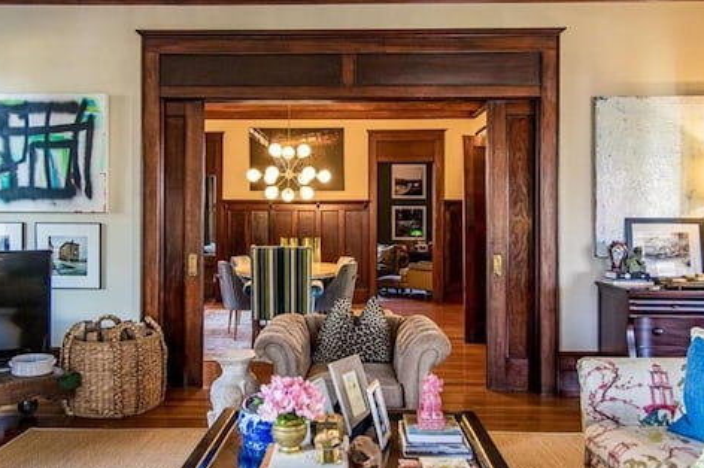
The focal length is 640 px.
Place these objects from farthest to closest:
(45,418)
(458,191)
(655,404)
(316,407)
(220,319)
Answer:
1. (458,191)
2. (220,319)
3. (45,418)
4. (655,404)
5. (316,407)

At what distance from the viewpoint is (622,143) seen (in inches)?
180

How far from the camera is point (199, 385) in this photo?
471 centimetres

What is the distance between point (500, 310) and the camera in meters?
4.74

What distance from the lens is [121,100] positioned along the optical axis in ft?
15.0

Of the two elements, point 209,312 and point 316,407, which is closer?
point 316,407

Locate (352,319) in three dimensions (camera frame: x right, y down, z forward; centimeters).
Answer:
(0, 52, 387)

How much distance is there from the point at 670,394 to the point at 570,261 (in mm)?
2076

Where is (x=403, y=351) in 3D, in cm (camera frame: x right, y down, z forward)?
(28, 64, 349)

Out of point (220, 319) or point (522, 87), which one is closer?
point (522, 87)

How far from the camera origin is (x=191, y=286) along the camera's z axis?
473cm

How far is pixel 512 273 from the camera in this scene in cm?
475

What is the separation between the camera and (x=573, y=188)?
465 cm

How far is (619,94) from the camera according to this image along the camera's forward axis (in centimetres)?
462

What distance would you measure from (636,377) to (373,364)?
58.6 inches

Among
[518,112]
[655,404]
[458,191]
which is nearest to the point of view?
[655,404]

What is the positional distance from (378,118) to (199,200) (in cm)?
514

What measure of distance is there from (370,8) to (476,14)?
76 cm

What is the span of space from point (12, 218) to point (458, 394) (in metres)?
3.49

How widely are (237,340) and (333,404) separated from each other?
3.94m

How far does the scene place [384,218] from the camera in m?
10.6

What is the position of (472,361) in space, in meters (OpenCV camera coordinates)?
(1.06, 1.13, 5.72)

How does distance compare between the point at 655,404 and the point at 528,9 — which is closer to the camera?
the point at 655,404
